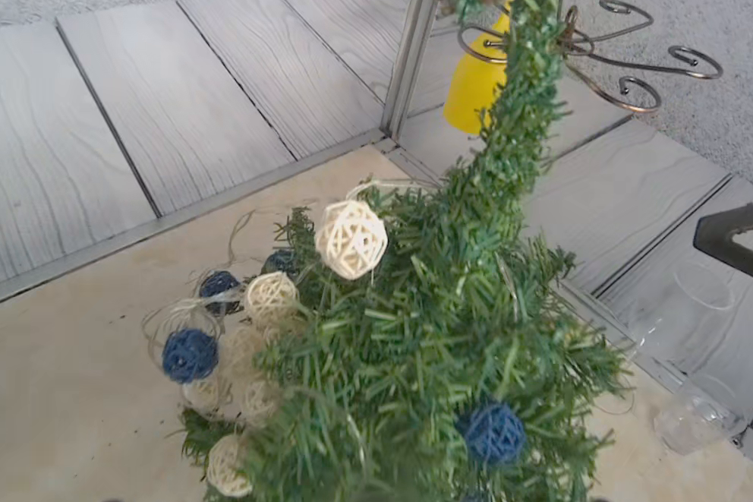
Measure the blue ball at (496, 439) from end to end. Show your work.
True size ≈ 2.5 cm
Opposite edges: (480, 404), (507, 463)
Size in the image = √((507 - 480)² + (463 - 404)²) = 65 px
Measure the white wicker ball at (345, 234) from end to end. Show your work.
True size ≈ 2.9 cm
Opposite edges: (324, 212), (376, 265)
Size in the image = √((376 - 324)² + (265 - 212)²) = 74 px
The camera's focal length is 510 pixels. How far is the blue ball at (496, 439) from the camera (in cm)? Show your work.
Distance = focal length × true size / size in the image = 510 × 2.5 / 65 = 19.6 cm
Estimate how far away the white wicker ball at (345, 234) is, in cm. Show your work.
Distance = focal length × true size / size in the image = 510 × 2.9 / 74 = 20.0 cm
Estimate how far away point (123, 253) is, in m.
0.59
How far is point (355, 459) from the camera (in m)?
0.21
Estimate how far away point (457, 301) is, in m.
0.21
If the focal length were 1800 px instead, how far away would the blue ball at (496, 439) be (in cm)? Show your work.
Distance = focal length × true size / size in the image = 1800 × 2.5 / 65 = 69.2 cm
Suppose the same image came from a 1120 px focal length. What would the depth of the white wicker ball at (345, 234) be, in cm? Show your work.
Distance = focal length × true size / size in the image = 1120 × 2.9 / 74 = 43.9 cm
